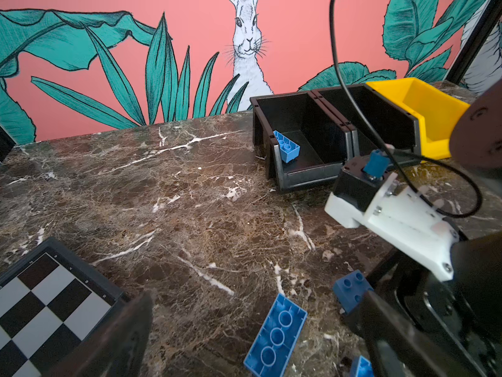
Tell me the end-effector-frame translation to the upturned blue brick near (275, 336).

right 2.3 cm, then down 11.9 cm, then forward 5.3 cm

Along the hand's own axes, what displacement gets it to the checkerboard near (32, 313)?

left 19.8 cm, then down 9.8 cm, then forward 6.2 cm

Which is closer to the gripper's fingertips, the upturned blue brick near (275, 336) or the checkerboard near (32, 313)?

upturned blue brick

